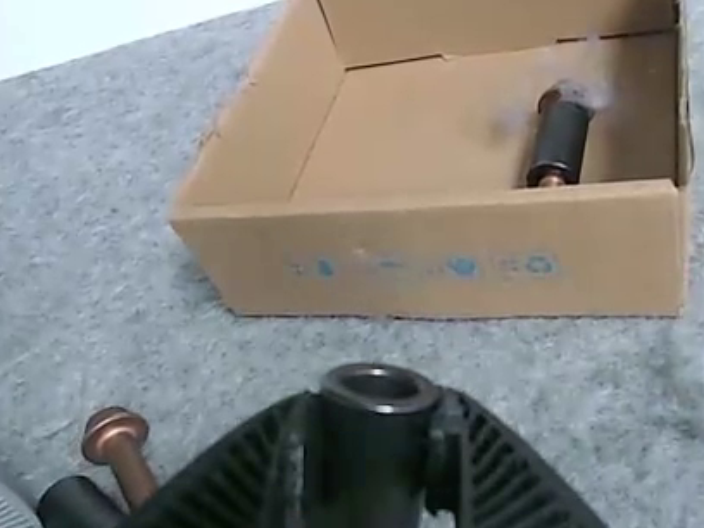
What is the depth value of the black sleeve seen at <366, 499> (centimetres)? 12.3 centimetres.
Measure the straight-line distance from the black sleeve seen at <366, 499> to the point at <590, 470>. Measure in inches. My estimate is 3.9 inches.
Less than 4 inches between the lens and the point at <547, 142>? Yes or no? no
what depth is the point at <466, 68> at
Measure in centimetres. It's about 34.3 centimetres away.
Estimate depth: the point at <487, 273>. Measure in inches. The camera is 9.0 inches from the point at <487, 273>.
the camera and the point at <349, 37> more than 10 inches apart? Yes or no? yes
